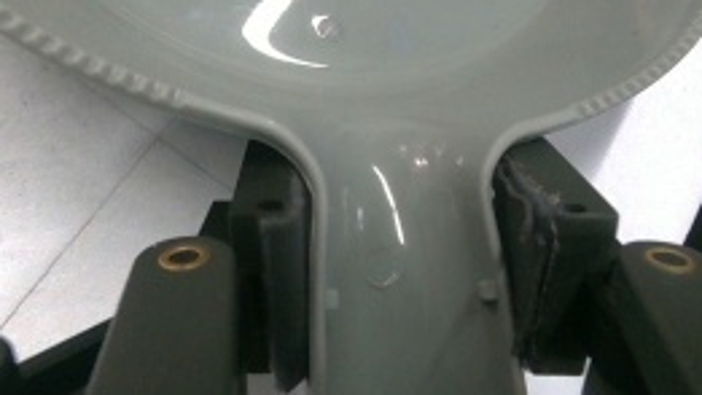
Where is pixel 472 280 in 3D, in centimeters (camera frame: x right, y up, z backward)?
(1.8, -1.2, -8.5)

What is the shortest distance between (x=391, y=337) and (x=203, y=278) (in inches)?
1.07

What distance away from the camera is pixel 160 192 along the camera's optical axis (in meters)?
0.107

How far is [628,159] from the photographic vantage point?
0.441ft

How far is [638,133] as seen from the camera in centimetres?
13.7

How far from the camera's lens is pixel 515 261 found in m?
0.085

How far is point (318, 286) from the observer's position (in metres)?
0.084

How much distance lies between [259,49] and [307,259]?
4.4 centimetres

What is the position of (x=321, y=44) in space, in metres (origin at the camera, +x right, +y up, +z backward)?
(-0.006, 0.028, -0.110)

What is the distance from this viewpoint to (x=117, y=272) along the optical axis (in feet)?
0.334

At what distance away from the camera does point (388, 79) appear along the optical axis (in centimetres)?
11.0

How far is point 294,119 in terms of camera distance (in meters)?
0.096

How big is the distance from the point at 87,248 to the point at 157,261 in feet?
0.110

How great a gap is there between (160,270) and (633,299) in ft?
0.192

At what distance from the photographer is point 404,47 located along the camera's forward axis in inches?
4.46

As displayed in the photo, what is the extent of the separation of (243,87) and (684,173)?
106 millimetres

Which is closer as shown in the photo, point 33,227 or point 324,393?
point 324,393

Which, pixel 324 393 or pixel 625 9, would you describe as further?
pixel 625 9

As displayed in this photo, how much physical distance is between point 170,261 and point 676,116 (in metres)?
0.124

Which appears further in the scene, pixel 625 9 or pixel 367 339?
pixel 625 9

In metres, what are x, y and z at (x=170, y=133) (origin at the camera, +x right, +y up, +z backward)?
(-0.034, 0.012, -0.111)
